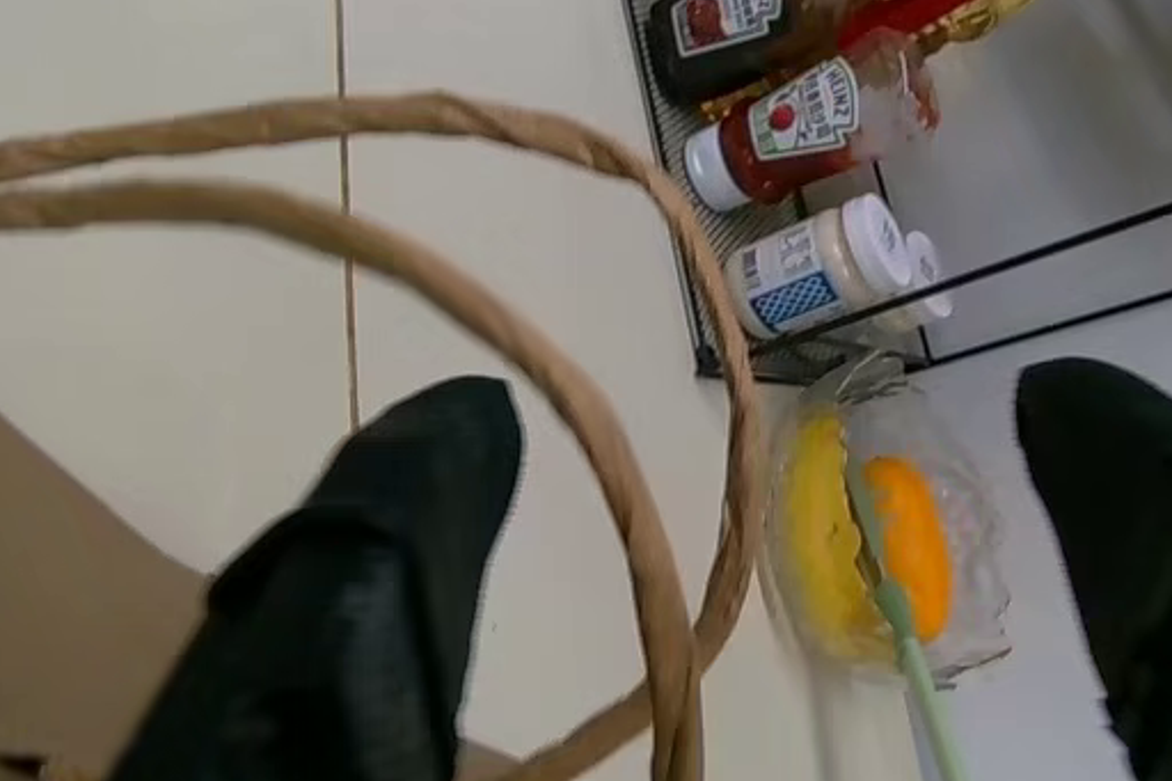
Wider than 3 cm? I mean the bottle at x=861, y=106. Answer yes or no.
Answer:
Yes
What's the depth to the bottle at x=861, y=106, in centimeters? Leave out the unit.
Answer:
48.1
